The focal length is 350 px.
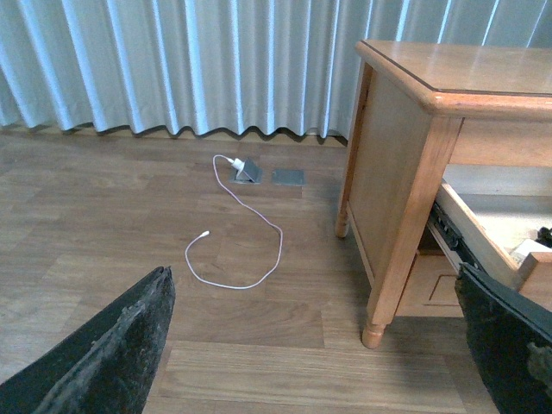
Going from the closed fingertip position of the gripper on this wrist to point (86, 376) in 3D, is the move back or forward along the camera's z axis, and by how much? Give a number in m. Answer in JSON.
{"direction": "back", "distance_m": 0.036}

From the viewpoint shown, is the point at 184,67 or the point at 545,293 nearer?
the point at 545,293

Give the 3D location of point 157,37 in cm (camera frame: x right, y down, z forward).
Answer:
(-46.0, -67.8, 132.7)

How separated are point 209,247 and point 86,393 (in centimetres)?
90.8

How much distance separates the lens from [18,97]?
1.497 metres

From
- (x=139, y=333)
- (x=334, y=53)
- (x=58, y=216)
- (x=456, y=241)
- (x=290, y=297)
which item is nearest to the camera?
(x=139, y=333)

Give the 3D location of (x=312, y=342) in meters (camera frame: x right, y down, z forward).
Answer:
(0.076, 0.269, 0.706)

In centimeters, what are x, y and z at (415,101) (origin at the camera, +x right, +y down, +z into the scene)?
(17.0, -13.5, 41.8)

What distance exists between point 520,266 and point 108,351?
0.373 meters

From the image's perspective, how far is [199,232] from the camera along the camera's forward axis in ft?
3.333

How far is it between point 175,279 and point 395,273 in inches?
21.19

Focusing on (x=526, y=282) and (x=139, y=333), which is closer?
(x=139, y=333)

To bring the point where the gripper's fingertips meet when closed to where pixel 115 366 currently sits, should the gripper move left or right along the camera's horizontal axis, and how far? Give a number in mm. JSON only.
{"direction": "left", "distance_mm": 44}

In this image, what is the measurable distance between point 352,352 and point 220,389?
265 millimetres

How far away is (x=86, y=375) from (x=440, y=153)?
453 mm

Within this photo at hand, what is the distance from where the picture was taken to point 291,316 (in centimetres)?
76.5

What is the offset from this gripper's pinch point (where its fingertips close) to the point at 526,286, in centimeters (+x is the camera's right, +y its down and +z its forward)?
(23.0, 5.0, 22.3)

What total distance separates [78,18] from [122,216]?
843 millimetres

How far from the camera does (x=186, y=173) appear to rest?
1327mm

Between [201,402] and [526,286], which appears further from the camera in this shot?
[201,402]

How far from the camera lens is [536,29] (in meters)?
1.305

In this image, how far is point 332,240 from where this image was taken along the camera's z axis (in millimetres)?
993

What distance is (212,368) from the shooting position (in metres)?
0.654

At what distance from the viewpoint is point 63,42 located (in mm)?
1377

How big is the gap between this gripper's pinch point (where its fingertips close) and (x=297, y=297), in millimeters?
734

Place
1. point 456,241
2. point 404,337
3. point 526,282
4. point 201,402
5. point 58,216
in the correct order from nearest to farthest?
point 526,282
point 456,241
point 201,402
point 404,337
point 58,216

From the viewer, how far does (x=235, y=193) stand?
1.208 metres
